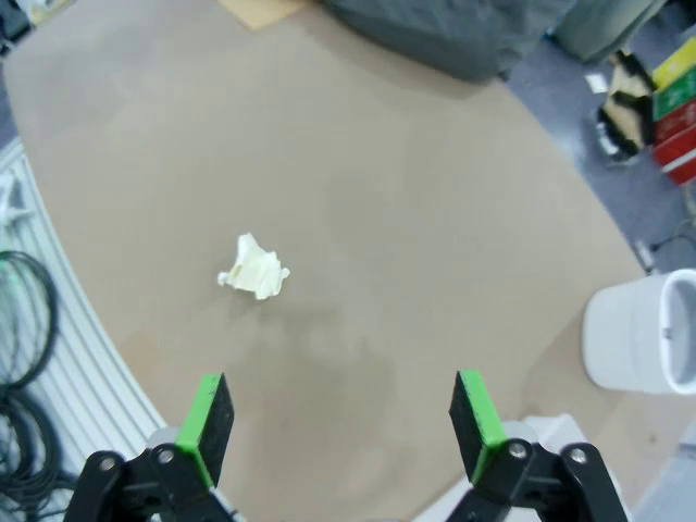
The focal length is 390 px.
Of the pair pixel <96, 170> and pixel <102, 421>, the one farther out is pixel <102, 421>.
